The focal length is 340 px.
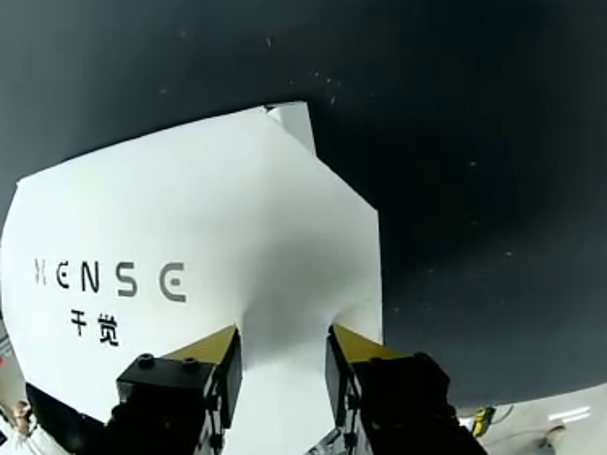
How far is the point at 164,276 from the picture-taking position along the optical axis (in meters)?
0.136

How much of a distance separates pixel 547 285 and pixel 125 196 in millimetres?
214

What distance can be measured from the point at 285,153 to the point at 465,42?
0.296 feet

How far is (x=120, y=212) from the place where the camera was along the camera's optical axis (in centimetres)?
14.1

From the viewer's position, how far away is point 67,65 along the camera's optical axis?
17.5cm

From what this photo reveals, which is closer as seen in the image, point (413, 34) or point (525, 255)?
point (413, 34)

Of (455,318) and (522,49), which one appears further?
(455,318)

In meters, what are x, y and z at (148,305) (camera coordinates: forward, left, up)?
(0.139, 0.069, -0.036)

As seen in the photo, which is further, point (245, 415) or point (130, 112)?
point (130, 112)

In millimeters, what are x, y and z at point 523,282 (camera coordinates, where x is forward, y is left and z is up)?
(148, -114, -30)

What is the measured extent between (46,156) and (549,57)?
0.333 metres

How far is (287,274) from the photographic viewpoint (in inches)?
4.97

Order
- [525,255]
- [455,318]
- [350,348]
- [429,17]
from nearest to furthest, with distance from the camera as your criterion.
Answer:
[350,348]
[429,17]
[525,255]
[455,318]

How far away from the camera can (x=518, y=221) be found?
5.44 inches

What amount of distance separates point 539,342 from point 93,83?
0.318m

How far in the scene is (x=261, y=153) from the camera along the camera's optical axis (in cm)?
12.5

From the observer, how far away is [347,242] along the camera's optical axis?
0.124m

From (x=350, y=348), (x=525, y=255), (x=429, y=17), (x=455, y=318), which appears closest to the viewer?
(x=350, y=348)

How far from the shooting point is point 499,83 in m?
0.119

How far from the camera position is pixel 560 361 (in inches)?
6.19

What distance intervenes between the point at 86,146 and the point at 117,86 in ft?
0.175

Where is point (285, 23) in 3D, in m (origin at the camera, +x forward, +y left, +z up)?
(0.134, 0.007, 0.092)
